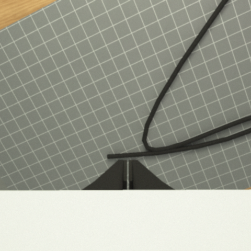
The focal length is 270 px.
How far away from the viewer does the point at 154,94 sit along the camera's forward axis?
0.36 m

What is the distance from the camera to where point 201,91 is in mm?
362

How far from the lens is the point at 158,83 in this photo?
361 millimetres

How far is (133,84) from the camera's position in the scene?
36.2 cm

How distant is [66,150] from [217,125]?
22.2 cm

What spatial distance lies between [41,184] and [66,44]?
0.21 m

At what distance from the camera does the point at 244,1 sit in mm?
329

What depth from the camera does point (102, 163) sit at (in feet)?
1.30

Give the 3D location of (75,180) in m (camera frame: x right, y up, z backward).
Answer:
(-0.076, -0.085, -0.406)

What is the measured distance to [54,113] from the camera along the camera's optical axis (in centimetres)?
37.7

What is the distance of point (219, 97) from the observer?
36.4 cm

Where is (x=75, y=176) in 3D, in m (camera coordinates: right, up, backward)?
(-0.076, -0.078, -0.404)

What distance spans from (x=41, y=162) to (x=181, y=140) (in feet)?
0.69

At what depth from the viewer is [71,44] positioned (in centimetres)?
35.0

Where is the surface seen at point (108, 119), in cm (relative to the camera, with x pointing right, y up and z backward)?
(-2.3, 0.9, -37.7)

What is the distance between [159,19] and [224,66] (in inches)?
4.14
